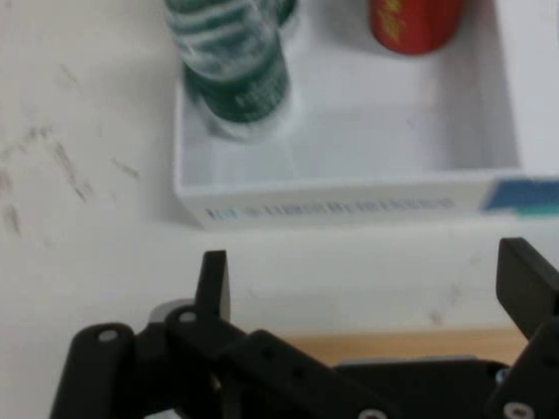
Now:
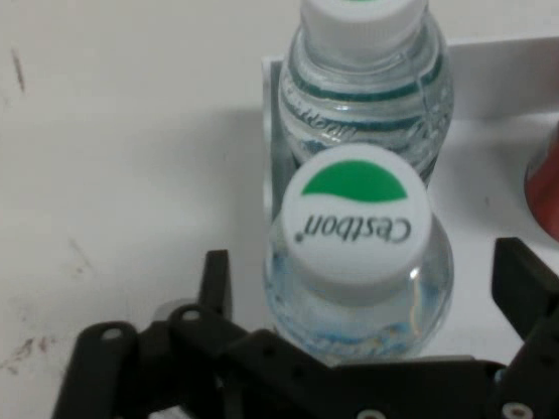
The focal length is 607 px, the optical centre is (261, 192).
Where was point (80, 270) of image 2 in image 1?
[68, 84]
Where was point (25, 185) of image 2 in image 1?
[30, 31]
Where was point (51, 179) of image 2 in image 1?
[49, 26]
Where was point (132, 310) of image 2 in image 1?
[105, 108]
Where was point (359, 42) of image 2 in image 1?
out of view
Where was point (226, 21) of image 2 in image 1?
out of view
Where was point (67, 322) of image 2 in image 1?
[60, 117]
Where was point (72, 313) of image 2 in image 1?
[63, 111]
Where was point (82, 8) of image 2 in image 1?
out of view
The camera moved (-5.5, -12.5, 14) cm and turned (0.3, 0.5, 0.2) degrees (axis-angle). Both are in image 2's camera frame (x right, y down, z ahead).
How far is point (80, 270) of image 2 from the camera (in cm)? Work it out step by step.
Match in image 1: (68, 84)
Lens distortion: small
Without the rotation = (68, 84) rotated by (-0.3, -0.5, -0.2) degrees = (62, 88)
Disparity in y = 88 − 270 = -182 px
Pixels from centre = 88 − 192 = -104 px
Depth = (focal length × move down − pixels from centre × move ahead) ÷ disparity = (607 × (-12.5) − (-104) × 14) ÷ (-182) = (-7587.5 − (-1456)) ÷ (-182) = -6131.5 ÷ (-182) = 33.7 cm
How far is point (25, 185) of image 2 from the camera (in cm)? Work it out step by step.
Match in image 1: (30, 31)
Lens distortion: small
Without the rotation = (30, 31) rotated by (-0.3, -0.5, -0.2) degrees = (24, 35)
Disparity in y = 35 − 185 = -150 px
Pixels from centre = 35 − 192 = -157 px
Depth = (focal length × move down − pixels from centre × move ahead) ÷ disparity = (607 × (-12.5) − (-157) × 14) ÷ (-150) = (-7587.5 − (-2198)) ÷ (-150) = -5389.5 ÷ (-150) = 35.9 cm
